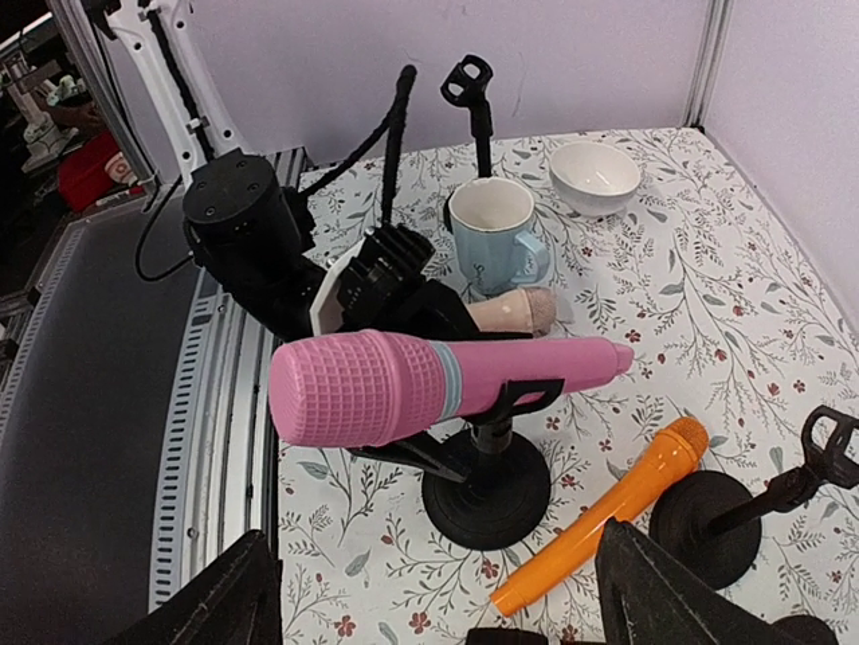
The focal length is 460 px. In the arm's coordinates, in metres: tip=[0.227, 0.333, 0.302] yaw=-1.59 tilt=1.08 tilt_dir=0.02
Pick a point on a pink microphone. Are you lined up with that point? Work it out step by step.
Pink microphone: at (363, 389)
Where the gripper would land if lowered straight down: (466, 596)
Gap right in the image ≈ -0.025 m
Gap up in the image ≈ 0.059 m
Image right, in the arm's axes = (cos(yaw), sin(yaw)) = (cos(-1.59), sin(-1.59)) = (-0.019, -1.000)
Image up, in the arm's axes = (-sin(yaw), cos(yaw)) = (1.000, -0.019)
Move = gap right · image right + gap up · image up = -0.025 · (-0.019, -1.000) + 0.059 · (1.000, -0.019) = (0.059, 0.024) m
New position = tip + move = (0.227, 0.333) + (0.059, 0.024) = (0.286, 0.357) m
Distance to move = √(0.059² + 0.024²) = 0.064 m
Lined up (within 0.02 m)? 0.064 ≥ 0.02, so no
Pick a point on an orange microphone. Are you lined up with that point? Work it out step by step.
Orange microphone: at (675, 450)
Where the gripper would land if lowered straight down: (466, 596)
Gap right in the image ≈ 0.184 m
Gap up in the image ≈ 0.096 m
Image right, in the arm's axes = (cos(yaw), sin(yaw)) = (cos(-1.59), sin(-1.59)) = (-0.019, -1.000)
Image up, in the arm's axes = (-sin(yaw), cos(yaw)) = (1.000, -0.019)
Move = gap right · image right + gap up · image up = 0.184 · (-0.019, -1.000) + 0.096 · (1.000, -0.019) = (0.093, -0.186) m
New position = tip + move = (0.227, 0.333) + (0.093, -0.186) = (0.320, 0.147) m
Distance to move = √(0.093² + (-0.186)²) = 0.208 m
Lined up (within 0.02 m)? 0.208 ≥ 0.02, so no
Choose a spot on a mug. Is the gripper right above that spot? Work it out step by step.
Mug: at (493, 207)
Where the gripper would land if lowered straight down: (466, 596)
Gap right in the image ≈ 0.051 m
Gap up in the image ≈ 0.355 m
Image right, in the arm's axes = (cos(yaw), sin(yaw)) = (cos(-1.59), sin(-1.59)) = (-0.019, -1.000)
Image up, in the arm's axes = (-sin(yaw), cos(yaw)) = (1.000, -0.019)
Move = gap right · image right + gap up · image up = 0.051 · (-0.019, -1.000) + 0.355 · (1.000, -0.019) = (0.354, -0.058) m
New position = tip + move = (0.227, 0.333) + (0.354, -0.058) = (0.581, 0.275) m
Distance to move = √(0.354² + (-0.058)²) = 0.359 m
Lined up (within 0.02 m)? 0.359 ≥ 0.02, so no
